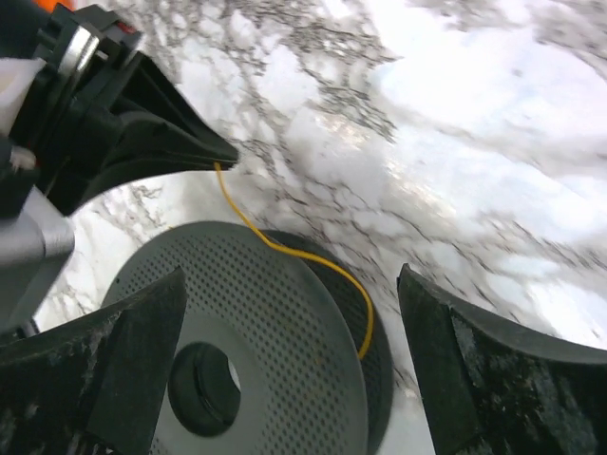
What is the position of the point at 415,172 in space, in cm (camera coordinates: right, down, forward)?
(7.3, -3.6, 24.1)

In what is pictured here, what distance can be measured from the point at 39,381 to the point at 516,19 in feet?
0.925

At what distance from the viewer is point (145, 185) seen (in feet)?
1.126

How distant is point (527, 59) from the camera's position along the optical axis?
218 millimetres

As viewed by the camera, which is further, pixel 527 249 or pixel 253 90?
pixel 253 90

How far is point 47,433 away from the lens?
0.070 meters

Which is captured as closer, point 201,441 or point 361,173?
point 201,441

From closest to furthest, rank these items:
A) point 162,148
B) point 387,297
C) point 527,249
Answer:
point 162,148 < point 527,249 < point 387,297

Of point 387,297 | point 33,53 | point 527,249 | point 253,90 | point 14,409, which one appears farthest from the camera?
point 253,90

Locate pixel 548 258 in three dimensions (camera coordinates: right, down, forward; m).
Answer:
(0.137, 0.018, 0.205)

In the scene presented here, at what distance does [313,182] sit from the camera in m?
0.271

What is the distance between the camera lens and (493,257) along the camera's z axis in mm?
217

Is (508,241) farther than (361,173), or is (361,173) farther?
(361,173)

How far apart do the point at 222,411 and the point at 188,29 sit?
1.045 ft

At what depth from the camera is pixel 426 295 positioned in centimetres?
11.6

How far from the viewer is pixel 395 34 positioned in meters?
0.254

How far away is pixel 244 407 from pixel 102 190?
0.134m

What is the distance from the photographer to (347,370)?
0.181 m

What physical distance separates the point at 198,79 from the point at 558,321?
0.321 meters

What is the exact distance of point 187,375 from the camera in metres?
0.235

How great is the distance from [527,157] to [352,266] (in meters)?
0.124

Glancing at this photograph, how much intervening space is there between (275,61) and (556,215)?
223 millimetres

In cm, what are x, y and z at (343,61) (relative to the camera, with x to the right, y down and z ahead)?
(2.9, -12.0, 26.9)
